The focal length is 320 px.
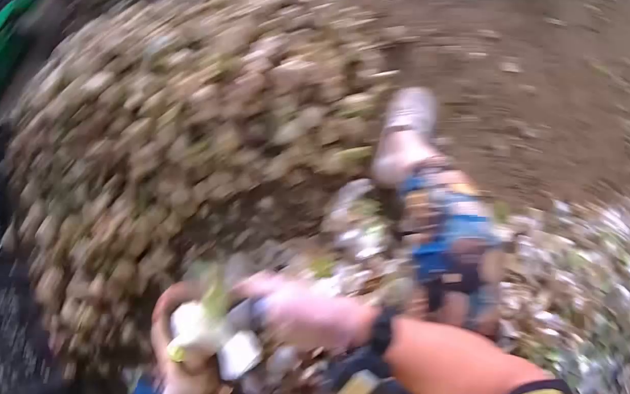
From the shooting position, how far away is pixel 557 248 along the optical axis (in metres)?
0.564

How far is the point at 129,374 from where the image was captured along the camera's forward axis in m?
0.574

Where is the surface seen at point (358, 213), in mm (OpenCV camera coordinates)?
(86, 33, 616)

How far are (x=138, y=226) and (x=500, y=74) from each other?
0.921 m

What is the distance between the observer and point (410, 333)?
0.843 feet

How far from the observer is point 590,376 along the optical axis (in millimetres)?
441

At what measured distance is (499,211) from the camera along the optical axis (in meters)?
0.632

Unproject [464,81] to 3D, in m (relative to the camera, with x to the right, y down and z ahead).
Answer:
(0.355, -0.292, 0.667)

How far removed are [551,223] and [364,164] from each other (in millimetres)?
479

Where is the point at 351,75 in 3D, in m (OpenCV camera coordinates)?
(0.072, -0.265, 0.644)

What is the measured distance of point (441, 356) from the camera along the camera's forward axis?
0.237 metres

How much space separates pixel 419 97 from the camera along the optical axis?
2.055ft

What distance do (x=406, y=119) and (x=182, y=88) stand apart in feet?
1.465

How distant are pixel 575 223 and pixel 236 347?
30.99 inches

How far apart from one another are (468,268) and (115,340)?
72.6 cm

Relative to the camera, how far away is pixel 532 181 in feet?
2.036

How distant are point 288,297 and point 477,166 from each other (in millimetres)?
589

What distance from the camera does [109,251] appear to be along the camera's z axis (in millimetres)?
555
